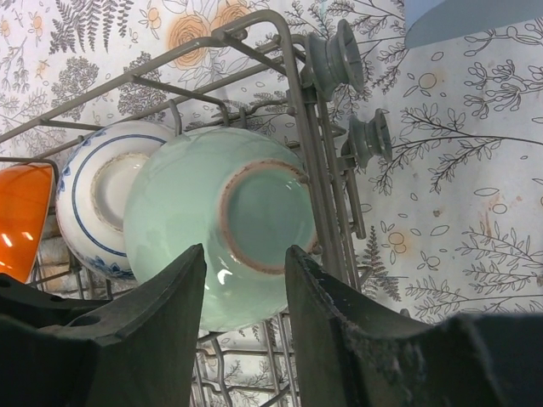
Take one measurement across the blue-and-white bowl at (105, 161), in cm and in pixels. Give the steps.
Physical size ≈ 9.5 cm
Opposite edges: (86, 266), (126, 122)
Apparent size = sqrt((126 - 86)^2 + (266 - 122)^2) = 149 px
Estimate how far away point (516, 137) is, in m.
0.191
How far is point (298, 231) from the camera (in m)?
0.172
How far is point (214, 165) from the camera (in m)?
0.171
